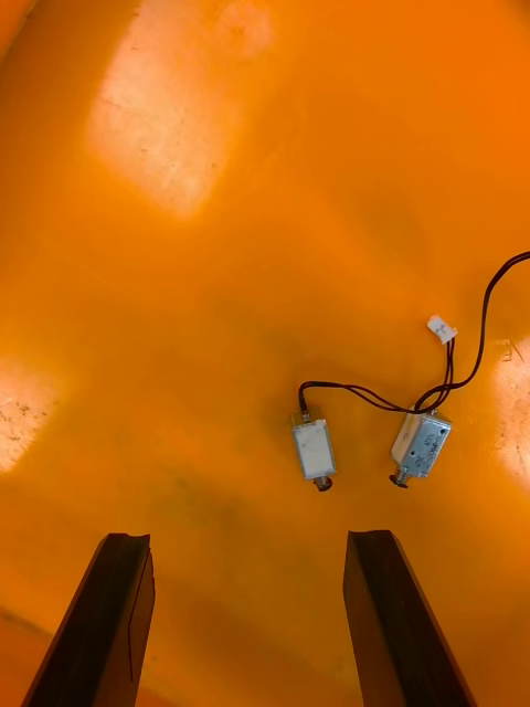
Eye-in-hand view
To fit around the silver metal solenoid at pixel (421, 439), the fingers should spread 13 millimeters.
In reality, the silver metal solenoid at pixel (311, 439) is 11 millimeters wide.
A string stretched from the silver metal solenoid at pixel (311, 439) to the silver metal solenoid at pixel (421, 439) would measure 35 millimeters.
